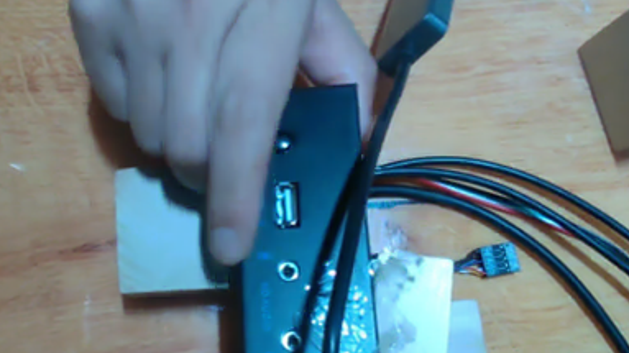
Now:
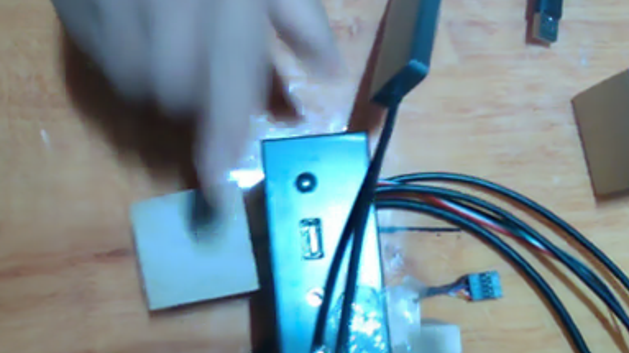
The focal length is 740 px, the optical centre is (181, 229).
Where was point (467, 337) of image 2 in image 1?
[485, 319]
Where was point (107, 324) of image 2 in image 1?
[77, 328]
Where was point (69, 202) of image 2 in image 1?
[29, 194]
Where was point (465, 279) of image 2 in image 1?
[477, 254]
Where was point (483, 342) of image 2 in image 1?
[503, 324]
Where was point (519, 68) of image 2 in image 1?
[518, 20]
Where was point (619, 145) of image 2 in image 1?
out of view
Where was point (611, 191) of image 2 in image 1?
out of view
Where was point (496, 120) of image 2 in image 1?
[498, 78]
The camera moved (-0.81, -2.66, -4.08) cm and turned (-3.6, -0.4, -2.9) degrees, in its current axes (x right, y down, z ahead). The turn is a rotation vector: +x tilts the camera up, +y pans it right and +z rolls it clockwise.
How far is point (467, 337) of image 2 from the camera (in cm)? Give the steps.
In image 1: (485, 319)
Lens distortion: small
Corrected for the turn = (485, 319) rotated by (3.6, 0.4, 2.9) degrees = (485, 288)
Shift in y = 288 - 337 = -49 px
Pixels from centre = 288 - 229 = 59 px
Depth = (focal length · move down - pixels from centre · move ahead) / shift = (740 · (-2.66) - 59 · (-4.08)) / (-49) = (-1968.4 - (-240.72)) / (-49) = -1727.68 / (-49) = 35.3 cm
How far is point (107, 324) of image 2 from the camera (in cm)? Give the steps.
In image 1: (77, 328)
Lens distortion: small
Corrected for the turn = (77, 328) rotated by (3.6, 0.4, 2.9) degrees = (79, 276)
Shift in y = 276 - 324 = -48 px
Pixels from centre = 276 - 229 = 47 px
Depth = (focal length · move down - pixels from centre · move ahead) / shift = (740 · (-2.66) - 47 · (-4.08)) / (-48) = (-1968.4 - (-191.76)) / (-48) = -1776.64 / (-48) = 37.0 cm
